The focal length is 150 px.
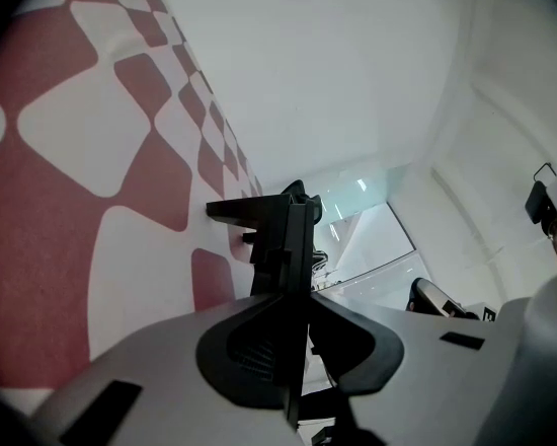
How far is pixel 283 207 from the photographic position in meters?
0.125

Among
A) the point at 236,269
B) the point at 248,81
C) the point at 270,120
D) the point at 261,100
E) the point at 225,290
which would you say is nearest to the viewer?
the point at 225,290

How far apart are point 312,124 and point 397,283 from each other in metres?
2.138

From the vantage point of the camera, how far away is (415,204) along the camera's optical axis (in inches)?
67.68

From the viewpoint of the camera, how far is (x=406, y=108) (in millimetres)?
799

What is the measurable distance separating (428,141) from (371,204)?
3.788 feet

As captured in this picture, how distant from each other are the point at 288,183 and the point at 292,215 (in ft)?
4.394

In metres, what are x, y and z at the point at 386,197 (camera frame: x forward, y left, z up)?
(1.915, -1.590, 0.379)

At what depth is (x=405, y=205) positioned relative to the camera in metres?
1.815

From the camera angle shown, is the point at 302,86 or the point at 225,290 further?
the point at 302,86

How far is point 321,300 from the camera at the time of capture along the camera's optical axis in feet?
0.286

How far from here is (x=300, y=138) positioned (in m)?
1.007

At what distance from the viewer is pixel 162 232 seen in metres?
0.095

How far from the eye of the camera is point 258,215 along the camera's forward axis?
13.3cm

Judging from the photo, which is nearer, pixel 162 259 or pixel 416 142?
pixel 162 259

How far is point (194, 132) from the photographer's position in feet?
0.580

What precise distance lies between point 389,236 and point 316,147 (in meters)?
1.785

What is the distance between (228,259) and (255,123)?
959 millimetres

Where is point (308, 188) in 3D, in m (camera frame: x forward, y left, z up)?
(1.509, -0.302, 0.358)

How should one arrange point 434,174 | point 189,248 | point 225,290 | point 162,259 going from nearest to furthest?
point 162,259 < point 189,248 < point 225,290 < point 434,174

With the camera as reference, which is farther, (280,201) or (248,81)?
(248,81)

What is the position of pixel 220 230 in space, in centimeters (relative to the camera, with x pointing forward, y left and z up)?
(17.7, 6.9, -0.9)

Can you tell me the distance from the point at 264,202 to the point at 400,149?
5.863 ft
